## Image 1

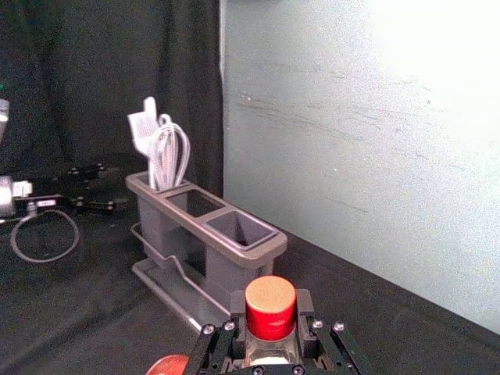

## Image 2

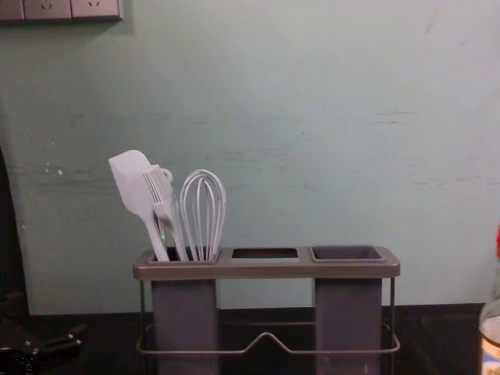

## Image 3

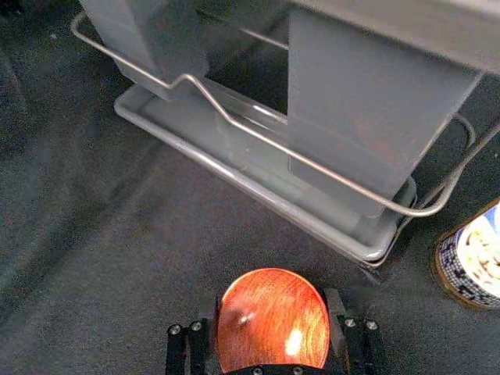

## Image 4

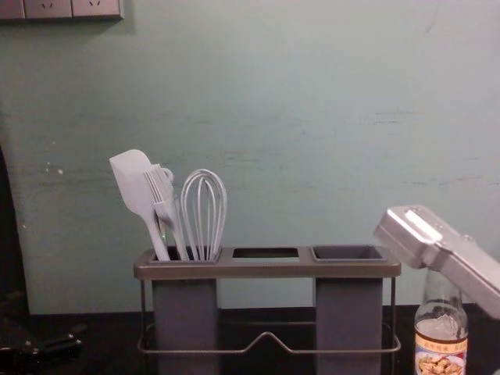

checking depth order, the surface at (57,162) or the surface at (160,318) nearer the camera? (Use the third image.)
The surface at (160,318).
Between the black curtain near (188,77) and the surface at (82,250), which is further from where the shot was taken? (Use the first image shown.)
The black curtain near (188,77).
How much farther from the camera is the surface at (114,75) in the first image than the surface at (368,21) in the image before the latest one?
76.6 cm.
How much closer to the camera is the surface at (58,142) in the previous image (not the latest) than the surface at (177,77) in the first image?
66.4 cm.
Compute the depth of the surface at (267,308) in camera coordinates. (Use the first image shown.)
13.4 cm.
